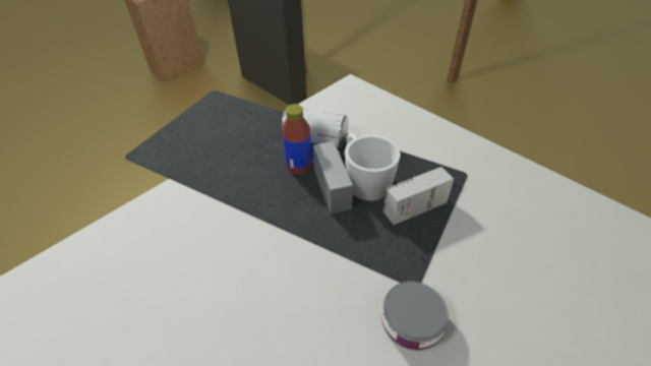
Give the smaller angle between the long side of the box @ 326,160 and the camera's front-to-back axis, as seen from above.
14 deg

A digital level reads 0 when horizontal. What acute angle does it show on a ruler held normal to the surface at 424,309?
90 deg

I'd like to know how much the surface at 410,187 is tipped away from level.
0 deg

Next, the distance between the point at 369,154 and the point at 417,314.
12 inches

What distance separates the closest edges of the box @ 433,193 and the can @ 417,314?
5 inches

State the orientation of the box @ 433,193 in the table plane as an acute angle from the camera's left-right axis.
26 deg

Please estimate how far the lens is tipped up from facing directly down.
44 deg

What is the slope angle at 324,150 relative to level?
0 deg

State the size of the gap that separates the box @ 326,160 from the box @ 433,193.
2 inches

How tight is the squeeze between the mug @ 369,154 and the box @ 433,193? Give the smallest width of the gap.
1 inch

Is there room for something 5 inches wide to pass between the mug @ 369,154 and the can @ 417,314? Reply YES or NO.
YES

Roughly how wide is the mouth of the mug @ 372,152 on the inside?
3 inches

